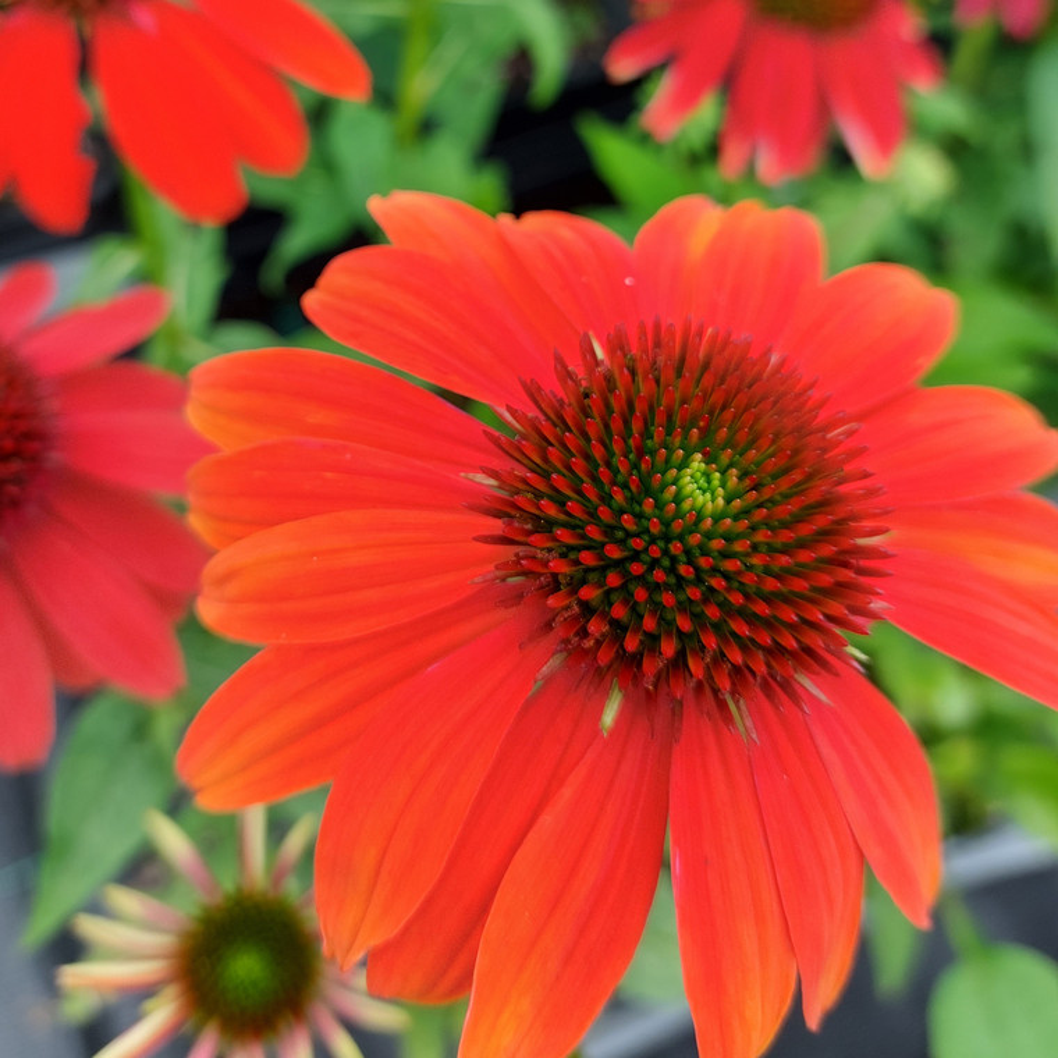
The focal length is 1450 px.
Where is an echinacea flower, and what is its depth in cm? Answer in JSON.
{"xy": [226, 958], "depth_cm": 17.3}
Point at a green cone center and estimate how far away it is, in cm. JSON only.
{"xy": [251, 965], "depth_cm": 17.2}
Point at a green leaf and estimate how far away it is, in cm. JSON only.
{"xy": [99, 805], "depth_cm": 18.5}
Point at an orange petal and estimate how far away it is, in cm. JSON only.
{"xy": [418, 783], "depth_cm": 13.1}
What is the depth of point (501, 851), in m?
0.13
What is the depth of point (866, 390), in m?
0.15
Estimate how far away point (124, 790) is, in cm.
18.6
